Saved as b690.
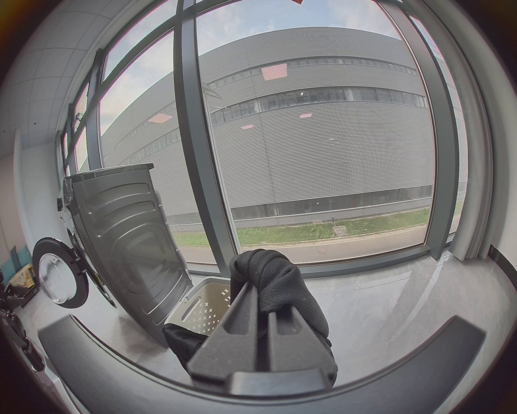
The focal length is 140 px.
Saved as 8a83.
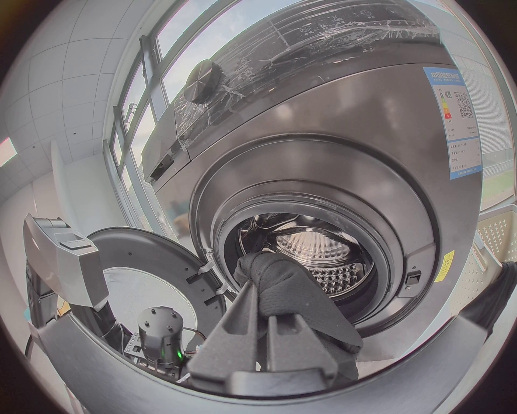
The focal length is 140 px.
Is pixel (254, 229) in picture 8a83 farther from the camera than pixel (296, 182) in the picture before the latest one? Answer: no
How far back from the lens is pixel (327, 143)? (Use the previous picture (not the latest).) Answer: approx. 62.4 cm
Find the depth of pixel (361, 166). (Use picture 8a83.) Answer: approx. 11.3 cm
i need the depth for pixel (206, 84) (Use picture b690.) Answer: approx. 60.7 cm
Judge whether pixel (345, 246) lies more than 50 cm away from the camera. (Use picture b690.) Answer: yes
